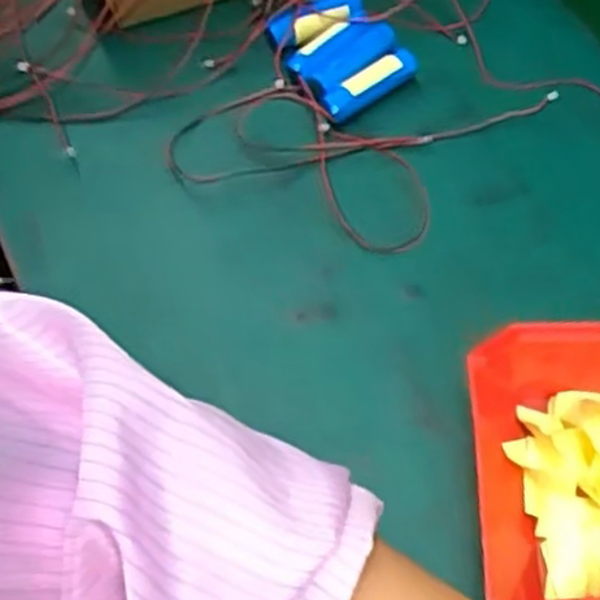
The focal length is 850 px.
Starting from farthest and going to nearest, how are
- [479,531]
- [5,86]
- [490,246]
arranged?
[5,86] > [490,246] > [479,531]

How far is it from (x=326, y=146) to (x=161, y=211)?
10.1 cm

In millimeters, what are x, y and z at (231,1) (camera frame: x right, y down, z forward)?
(-43, -196, 572)

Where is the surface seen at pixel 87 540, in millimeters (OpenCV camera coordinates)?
(-59, 69, 264)

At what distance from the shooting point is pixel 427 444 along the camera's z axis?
42.3cm

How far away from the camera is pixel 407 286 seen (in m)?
0.465

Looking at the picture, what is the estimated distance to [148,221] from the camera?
19.84 inches

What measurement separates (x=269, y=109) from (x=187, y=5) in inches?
4.41

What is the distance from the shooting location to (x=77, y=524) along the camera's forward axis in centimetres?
26.2

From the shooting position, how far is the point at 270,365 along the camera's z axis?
1.484 feet

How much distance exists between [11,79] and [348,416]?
282mm

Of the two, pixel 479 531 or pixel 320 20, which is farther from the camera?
pixel 320 20

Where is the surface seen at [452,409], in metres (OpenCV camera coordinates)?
(0.077, 0.055, 0.427)

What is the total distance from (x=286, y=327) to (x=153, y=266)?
9.2 centimetres

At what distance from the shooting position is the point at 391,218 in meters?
0.485

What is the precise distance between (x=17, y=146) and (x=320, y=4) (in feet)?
0.663

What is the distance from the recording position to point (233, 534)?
279 millimetres

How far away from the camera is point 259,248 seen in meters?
0.480

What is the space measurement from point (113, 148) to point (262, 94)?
0.093 meters

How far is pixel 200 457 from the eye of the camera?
0.947 feet

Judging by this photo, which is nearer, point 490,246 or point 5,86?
point 490,246

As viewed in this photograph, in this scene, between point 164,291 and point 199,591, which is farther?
point 164,291

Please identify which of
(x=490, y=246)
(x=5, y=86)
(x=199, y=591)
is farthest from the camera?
(x=5, y=86)
